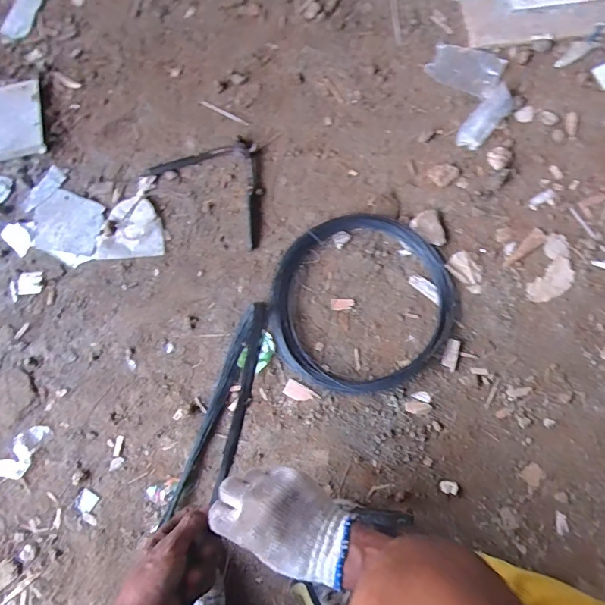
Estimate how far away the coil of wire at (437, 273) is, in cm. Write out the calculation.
Edges: (269, 304), (458, 304)
Actual size ≈ 31.5 cm
Size in pixels = 458 - 269 = 189 px
Focal length ≈ 420 px
Depth = focal length · actual size / size in pixels = 420 · 31.5 / 189 = 70.0 cm
